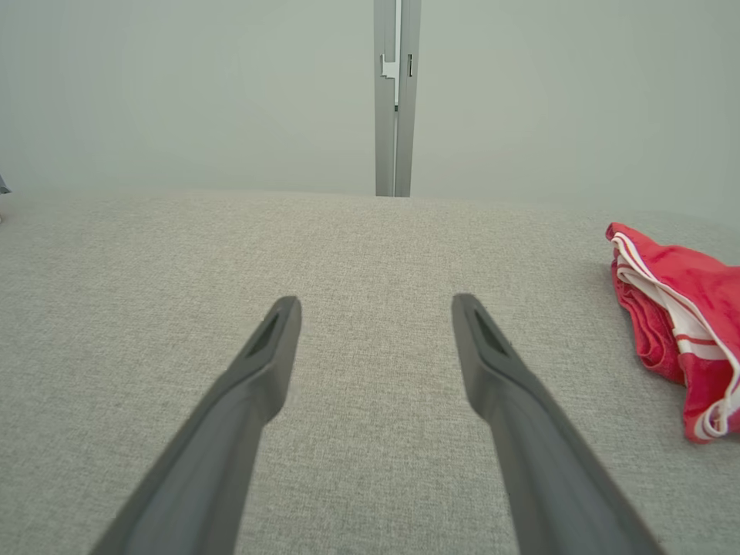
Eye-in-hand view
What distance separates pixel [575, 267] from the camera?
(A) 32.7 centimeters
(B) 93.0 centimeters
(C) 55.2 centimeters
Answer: (A)
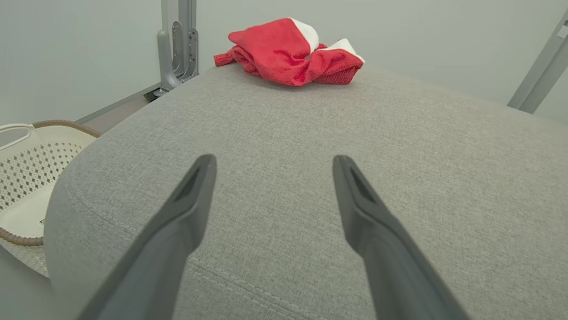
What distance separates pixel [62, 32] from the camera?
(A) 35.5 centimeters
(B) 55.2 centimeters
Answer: (B)
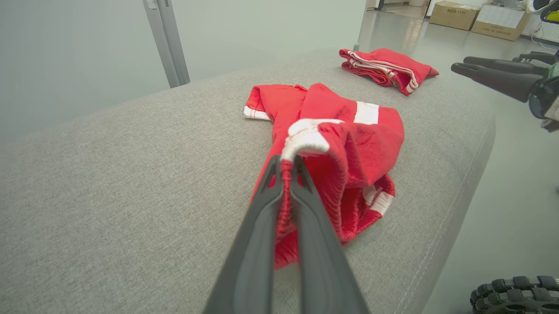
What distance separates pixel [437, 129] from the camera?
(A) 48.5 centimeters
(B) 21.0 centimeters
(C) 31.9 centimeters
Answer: (C)
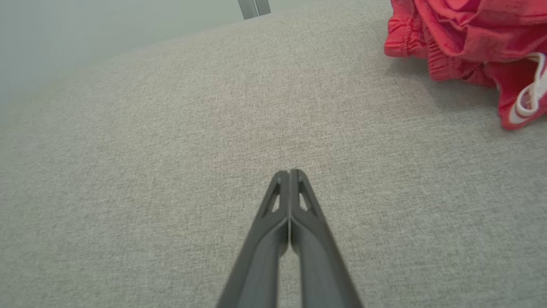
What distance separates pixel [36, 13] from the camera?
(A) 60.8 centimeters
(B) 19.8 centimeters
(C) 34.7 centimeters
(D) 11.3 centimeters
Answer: (A)
